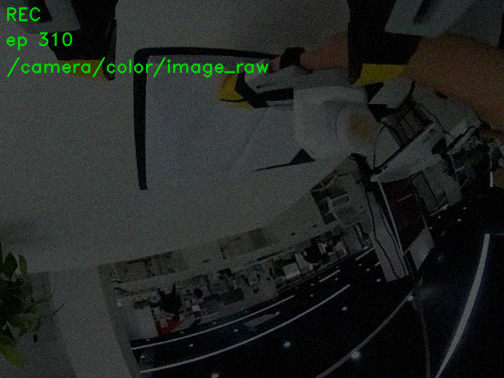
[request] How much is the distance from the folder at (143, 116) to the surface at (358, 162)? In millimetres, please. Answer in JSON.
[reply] {"result_mm": 771}
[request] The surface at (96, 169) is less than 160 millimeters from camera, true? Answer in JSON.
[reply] {"result": false}
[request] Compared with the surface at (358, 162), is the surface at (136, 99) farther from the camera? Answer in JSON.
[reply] {"result": false}
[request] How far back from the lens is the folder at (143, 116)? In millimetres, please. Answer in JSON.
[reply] {"result_mm": 278}
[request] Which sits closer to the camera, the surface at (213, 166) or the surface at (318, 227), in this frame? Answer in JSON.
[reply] {"result": "surface at (213, 166)"}
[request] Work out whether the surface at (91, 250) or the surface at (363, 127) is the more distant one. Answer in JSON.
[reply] {"result": "surface at (91, 250)"}
